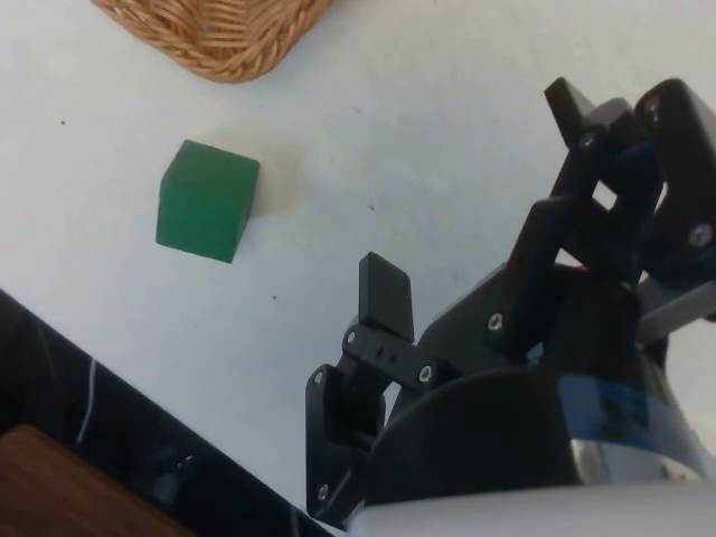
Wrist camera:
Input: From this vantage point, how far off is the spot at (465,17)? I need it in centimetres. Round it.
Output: 37 cm, roughly.
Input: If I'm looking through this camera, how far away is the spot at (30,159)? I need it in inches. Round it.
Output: The camera is 18 in from the spot at (30,159).
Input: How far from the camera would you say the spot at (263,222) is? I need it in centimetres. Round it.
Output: About 47 cm.
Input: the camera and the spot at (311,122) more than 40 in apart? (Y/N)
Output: N.
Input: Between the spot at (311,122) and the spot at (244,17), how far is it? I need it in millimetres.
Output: It comes to 85 mm.
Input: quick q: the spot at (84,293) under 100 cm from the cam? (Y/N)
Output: Y.
